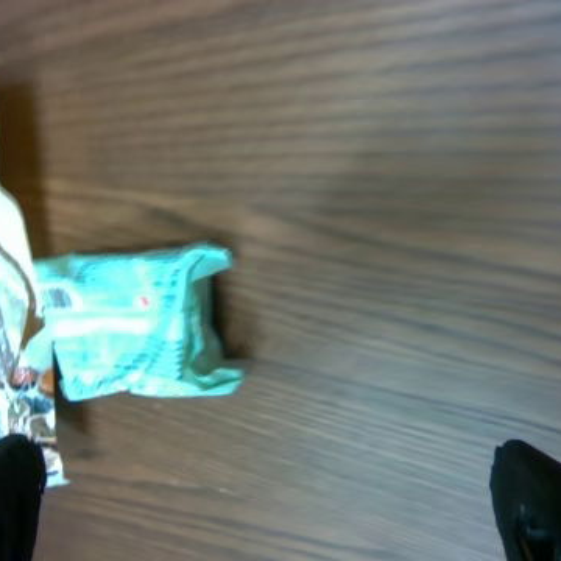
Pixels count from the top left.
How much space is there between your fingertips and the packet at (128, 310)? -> 156 mm
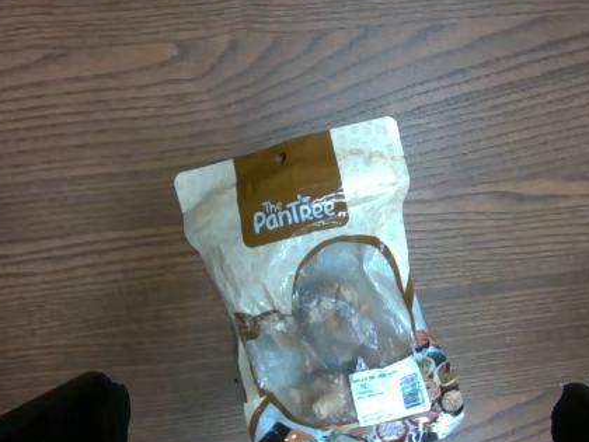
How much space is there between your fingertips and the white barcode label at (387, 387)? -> 219 mm
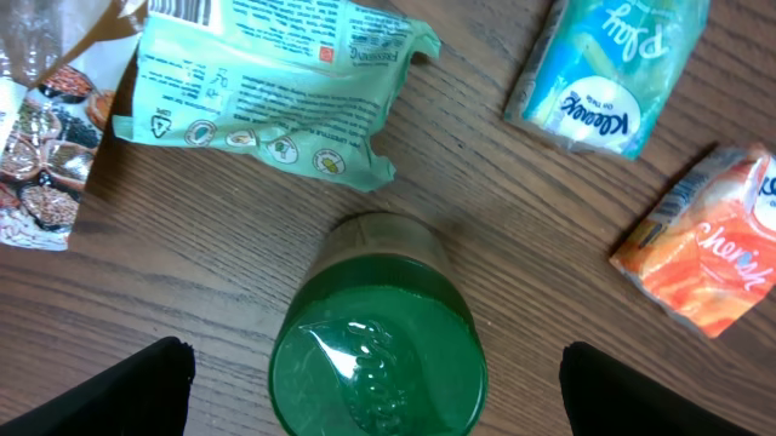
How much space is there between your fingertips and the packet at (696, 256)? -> 154 mm
